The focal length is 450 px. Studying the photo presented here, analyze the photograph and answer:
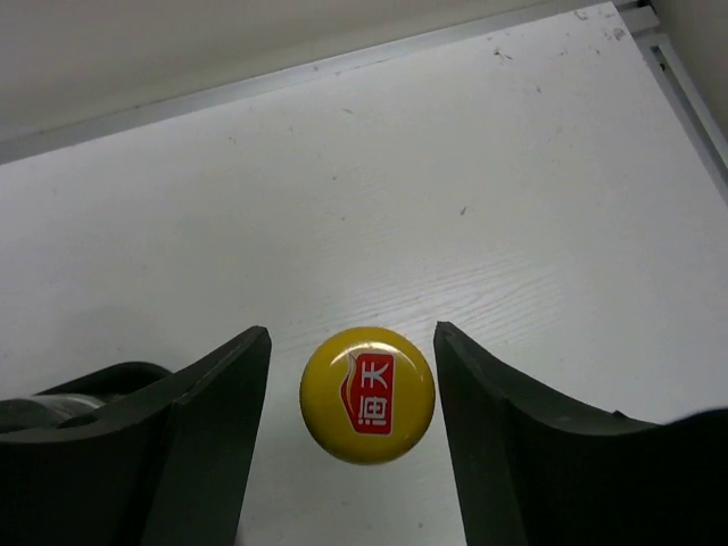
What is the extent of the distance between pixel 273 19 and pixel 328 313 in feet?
0.700

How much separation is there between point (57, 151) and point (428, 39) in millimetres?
300

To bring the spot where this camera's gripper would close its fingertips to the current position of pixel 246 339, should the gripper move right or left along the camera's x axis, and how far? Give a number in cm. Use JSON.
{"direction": "left", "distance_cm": 2.9}

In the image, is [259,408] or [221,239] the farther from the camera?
[221,239]

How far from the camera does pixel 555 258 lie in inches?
12.45

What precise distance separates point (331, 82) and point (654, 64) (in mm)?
268

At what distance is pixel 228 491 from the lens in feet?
0.335

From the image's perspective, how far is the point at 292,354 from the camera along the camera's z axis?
29.6 cm

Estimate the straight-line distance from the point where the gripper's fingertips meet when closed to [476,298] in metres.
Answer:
0.178

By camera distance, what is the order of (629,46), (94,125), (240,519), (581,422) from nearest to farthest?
(581,422) → (240,519) → (94,125) → (629,46)

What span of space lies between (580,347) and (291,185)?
0.231 metres

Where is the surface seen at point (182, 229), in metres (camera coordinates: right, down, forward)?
(-0.130, -0.034, 0.317)

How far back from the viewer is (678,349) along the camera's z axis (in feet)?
0.990

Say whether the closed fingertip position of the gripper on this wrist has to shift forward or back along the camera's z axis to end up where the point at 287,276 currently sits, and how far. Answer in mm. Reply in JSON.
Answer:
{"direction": "forward", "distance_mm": 160}

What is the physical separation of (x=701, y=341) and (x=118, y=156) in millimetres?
437

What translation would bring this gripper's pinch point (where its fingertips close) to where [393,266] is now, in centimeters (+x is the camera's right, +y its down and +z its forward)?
(2.4, -2.6, 16.3)

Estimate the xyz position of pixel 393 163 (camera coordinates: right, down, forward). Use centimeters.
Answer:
(2.0, -8.5, 33.3)

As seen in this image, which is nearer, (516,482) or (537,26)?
(516,482)

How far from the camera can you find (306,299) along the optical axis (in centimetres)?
30.6

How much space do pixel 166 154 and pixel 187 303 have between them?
0.116 meters

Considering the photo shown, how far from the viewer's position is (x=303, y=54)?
1.159 feet

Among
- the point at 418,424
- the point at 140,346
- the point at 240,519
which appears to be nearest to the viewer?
the point at 418,424

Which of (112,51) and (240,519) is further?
(112,51)

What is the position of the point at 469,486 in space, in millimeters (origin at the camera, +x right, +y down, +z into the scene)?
(23, 47, 100)

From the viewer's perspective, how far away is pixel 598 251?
1.044 ft

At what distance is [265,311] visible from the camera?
0.995 feet

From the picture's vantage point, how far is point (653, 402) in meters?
0.293
